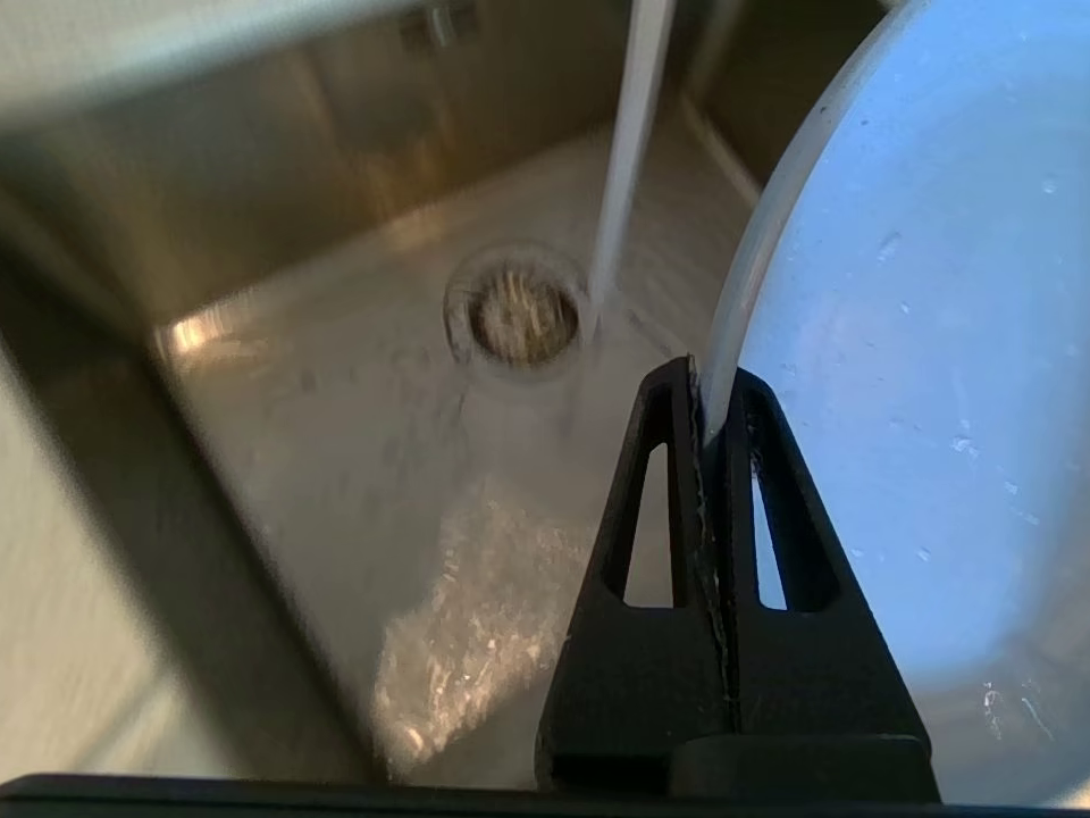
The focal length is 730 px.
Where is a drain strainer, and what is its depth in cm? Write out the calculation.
Position in the image: (513, 297)
Endpoints: (445, 308), (581, 308)
Size in the image = 581 - 445 = 136 px
Real size: about 10.5 cm
Depth = focal length * real size / size in the image = 730 * 10.5 / 136 = 56.4 cm
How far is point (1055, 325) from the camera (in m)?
0.184
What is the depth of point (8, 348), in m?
0.295
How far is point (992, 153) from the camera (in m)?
0.155
